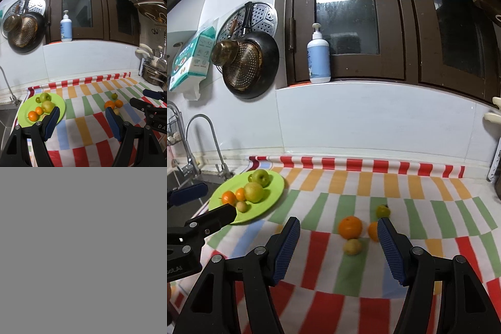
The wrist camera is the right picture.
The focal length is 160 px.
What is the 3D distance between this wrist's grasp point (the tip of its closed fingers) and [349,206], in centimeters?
20.7

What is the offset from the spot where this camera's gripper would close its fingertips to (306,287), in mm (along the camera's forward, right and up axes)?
(48, -45, -126)

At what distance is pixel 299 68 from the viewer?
1.397ft

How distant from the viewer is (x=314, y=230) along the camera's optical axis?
0.904 feet

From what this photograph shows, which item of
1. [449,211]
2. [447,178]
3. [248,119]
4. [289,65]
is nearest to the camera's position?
[449,211]

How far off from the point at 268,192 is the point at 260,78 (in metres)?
0.315

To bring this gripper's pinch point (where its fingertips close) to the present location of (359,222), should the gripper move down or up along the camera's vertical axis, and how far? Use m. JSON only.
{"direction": "down", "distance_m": 0.048}

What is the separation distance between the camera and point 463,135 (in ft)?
1.144

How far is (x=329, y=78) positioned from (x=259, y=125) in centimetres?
26.6

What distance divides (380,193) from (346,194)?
8.1 cm

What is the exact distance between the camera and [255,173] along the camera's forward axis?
37.9 centimetres

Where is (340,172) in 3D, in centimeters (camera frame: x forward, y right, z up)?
(45.4, 1.9, -1.6)

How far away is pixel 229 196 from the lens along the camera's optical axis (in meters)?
0.313

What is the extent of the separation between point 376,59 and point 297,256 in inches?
20.34

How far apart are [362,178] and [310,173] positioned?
0.146 m

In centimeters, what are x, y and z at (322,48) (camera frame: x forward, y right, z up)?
(33.5, -3.4, 31.6)

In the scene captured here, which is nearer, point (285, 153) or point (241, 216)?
point (241, 216)

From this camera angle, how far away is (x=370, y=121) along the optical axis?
404 mm

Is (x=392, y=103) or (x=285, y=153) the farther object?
(x=285, y=153)

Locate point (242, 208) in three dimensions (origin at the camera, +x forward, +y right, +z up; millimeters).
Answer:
(304, -207, -89)

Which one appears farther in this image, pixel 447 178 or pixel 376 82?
pixel 447 178

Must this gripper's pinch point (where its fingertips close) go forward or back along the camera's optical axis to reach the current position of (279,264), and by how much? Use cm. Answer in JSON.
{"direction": "back", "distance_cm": 6.0}

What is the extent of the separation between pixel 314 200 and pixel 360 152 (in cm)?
19.5

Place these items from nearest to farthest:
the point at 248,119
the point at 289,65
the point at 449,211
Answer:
the point at 449,211 < the point at 289,65 < the point at 248,119

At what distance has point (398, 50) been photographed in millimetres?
342

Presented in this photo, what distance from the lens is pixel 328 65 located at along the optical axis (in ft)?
1.216

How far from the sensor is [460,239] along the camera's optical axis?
0.681ft
